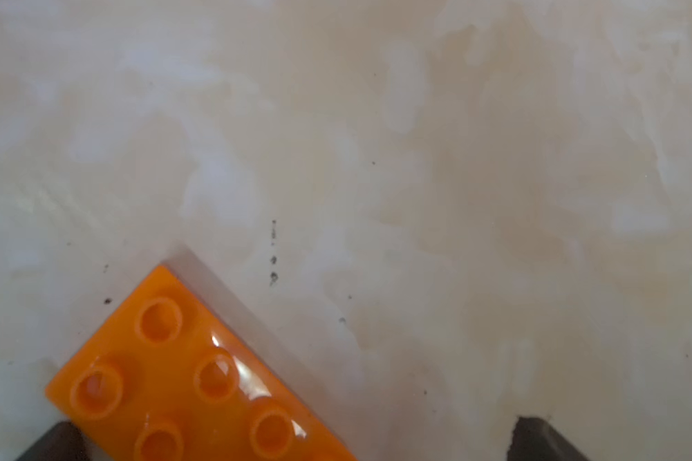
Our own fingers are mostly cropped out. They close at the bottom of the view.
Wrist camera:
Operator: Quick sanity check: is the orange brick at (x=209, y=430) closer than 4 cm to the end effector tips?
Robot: Yes
